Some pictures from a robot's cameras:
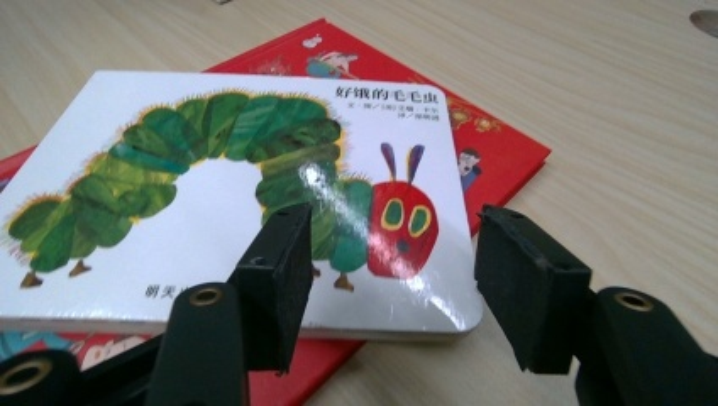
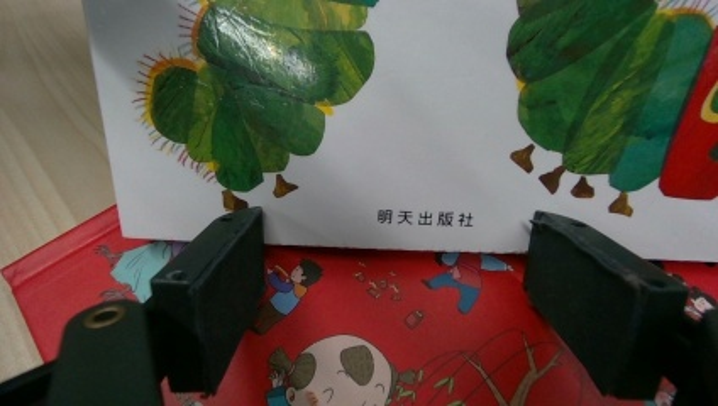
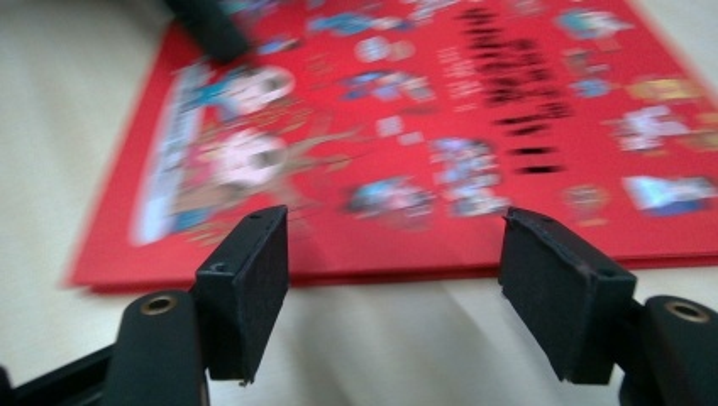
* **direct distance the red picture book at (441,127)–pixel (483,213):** 0.043 meters
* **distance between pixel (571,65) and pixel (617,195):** 0.082 meters
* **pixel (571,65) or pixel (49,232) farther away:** pixel (571,65)
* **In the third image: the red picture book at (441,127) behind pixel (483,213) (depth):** 0.029 meters
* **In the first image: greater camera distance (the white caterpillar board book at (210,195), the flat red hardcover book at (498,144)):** the flat red hardcover book
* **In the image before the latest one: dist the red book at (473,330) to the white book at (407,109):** 0.059 meters
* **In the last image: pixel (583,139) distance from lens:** 0.133 meters
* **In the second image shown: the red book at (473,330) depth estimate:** 0.096 meters
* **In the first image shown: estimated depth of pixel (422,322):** 0.118 meters
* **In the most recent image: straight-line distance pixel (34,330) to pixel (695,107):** 0.251 meters
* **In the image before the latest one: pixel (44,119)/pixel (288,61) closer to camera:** pixel (288,61)
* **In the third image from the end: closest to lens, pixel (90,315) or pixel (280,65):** pixel (90,315)
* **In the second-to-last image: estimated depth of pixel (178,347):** 0.061 meters
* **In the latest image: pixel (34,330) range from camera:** 0.106 meters
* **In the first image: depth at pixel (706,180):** 0.185 meters
